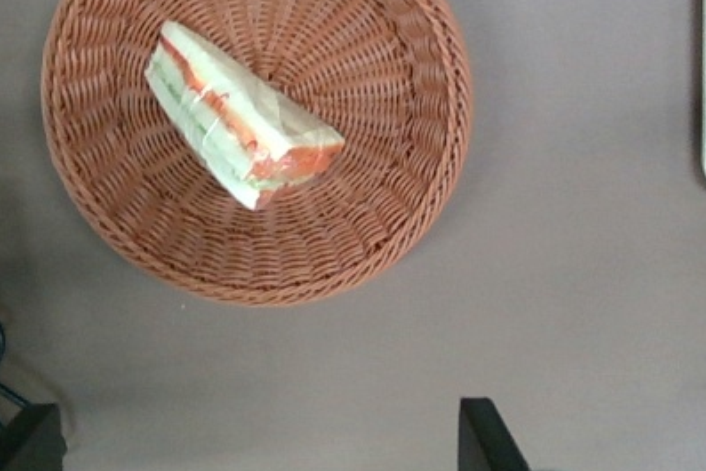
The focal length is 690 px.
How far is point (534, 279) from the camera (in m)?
0.562
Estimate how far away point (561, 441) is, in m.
0.600
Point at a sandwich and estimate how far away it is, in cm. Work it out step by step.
Pixel: (239, 116)
Endpoints: (200, 158), (258, 77)
Size in pixels = sqrt((258 - 200)^2 + (158 - 77)^2) = 100 px
Real size: about 6.9 cm
Depth = focal length * real size / size in pixels = 690 * 6.9 / 100 = 47.6 cm
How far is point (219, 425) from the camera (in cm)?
59.2
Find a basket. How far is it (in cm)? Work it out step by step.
Pixel: (392, 2)
Endpoints: (41, 94), (470, 94)
Size in pixels = 470 - 41 = 429 px
Real size: about 29.7 cm
Depth = focal length * real size / size in pixels = 690 * 29.7 / 429 = 47.8 cm
